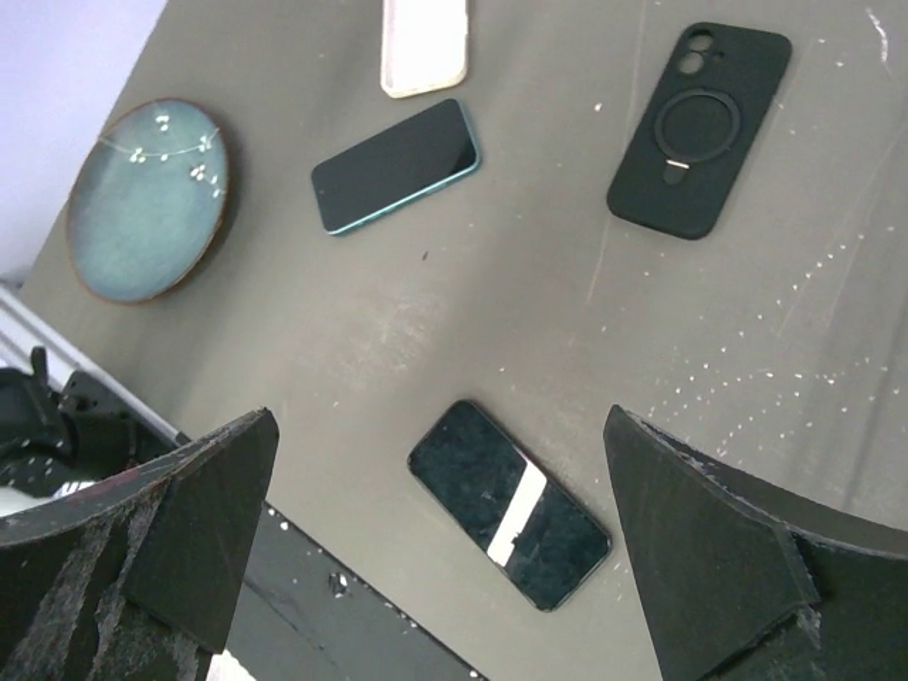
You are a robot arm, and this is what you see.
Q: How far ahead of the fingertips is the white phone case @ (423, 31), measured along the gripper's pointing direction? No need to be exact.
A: To be level with the white phone case @ (423, 31), the gripper must still advance 44 centimeters.
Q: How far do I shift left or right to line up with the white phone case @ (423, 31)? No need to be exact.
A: The arm's lateral step to align the jaws with the white phone case @ (423, 31) is 2 centimeters to the left.
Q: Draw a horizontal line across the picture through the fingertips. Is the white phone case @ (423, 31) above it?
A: Yes.
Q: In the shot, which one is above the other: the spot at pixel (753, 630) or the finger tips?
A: The finger tips appear above the spot at pixel (753, 630) in the shot.
